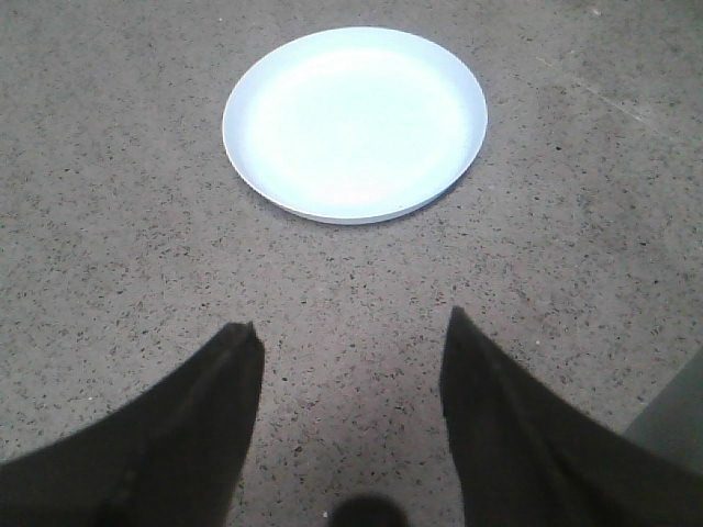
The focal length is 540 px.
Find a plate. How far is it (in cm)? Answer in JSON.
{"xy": [353, 125], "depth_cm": 38.9}
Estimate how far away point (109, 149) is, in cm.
39.8
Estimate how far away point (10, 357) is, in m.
0.313
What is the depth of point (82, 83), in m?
0.440
